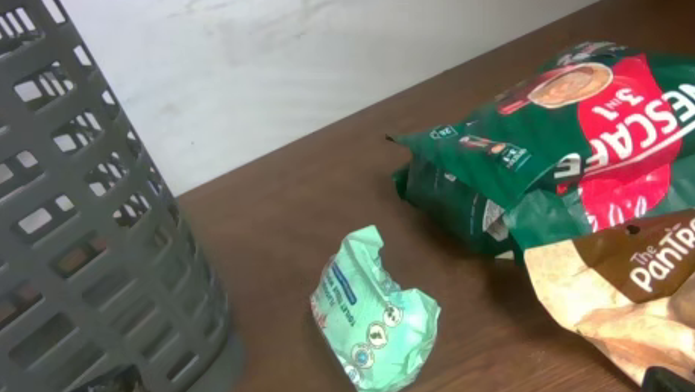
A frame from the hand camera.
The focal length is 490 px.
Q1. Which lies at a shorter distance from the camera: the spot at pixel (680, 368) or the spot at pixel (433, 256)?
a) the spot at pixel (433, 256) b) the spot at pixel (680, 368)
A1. b)

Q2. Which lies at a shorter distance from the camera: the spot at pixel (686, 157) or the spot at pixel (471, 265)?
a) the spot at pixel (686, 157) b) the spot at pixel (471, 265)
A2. a)

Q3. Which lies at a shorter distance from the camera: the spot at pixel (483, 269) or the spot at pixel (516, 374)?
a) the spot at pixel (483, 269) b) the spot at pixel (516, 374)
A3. b)

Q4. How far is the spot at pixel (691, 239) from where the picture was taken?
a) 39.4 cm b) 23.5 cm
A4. b)

